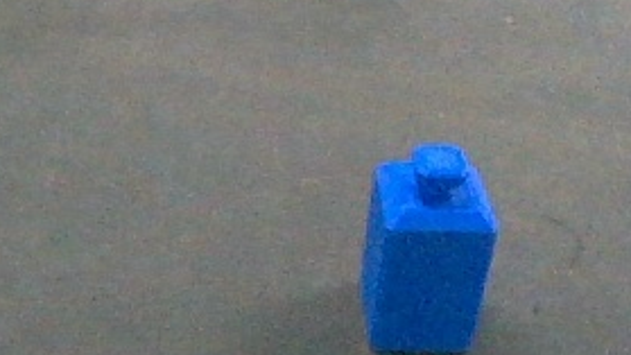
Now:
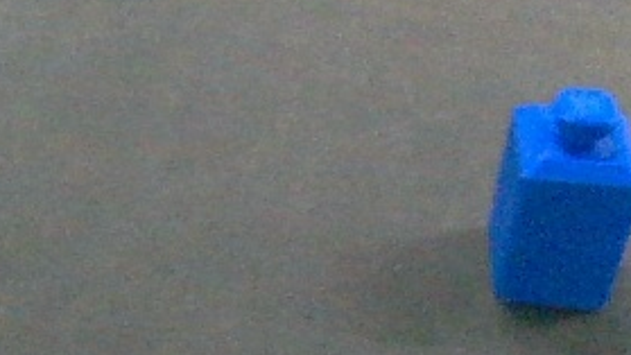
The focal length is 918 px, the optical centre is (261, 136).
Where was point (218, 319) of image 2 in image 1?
out of view
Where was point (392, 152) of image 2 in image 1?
[265, 217]
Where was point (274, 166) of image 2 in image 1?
[152, 237]
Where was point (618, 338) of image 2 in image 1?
out of view
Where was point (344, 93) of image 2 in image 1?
[216, 164]
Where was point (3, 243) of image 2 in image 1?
out of view
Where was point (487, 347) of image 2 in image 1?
out of view
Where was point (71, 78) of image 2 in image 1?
out of view
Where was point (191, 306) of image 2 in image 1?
out of view
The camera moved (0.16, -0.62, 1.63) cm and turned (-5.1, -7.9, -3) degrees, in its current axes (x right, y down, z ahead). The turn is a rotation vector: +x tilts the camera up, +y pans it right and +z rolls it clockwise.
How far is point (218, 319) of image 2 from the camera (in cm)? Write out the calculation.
Same point in image 1: out of view, so can't triangulate
Depth by eye ≈ 37.6 cm
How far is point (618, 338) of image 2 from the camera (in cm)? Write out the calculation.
Same point in image 1: out of view, so can't triangulate
Depth by eye ≈ 36.6 cm
